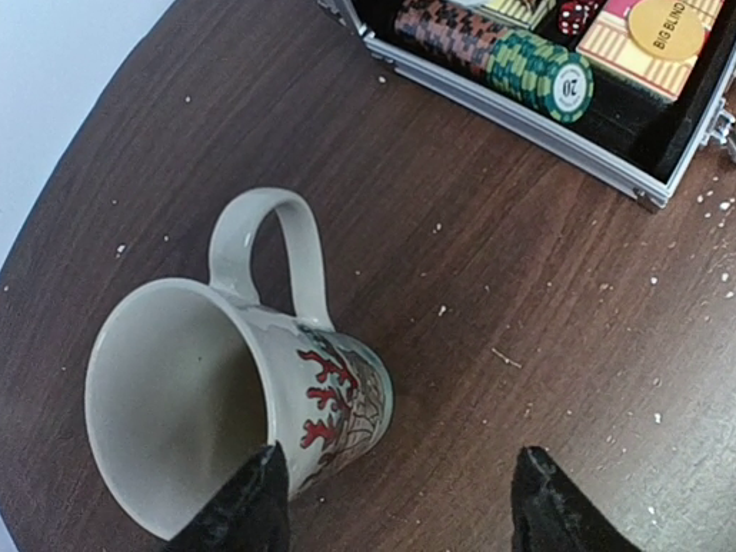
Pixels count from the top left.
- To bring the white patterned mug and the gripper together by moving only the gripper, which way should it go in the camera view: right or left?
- Left.
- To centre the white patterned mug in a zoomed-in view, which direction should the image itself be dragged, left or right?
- Right.
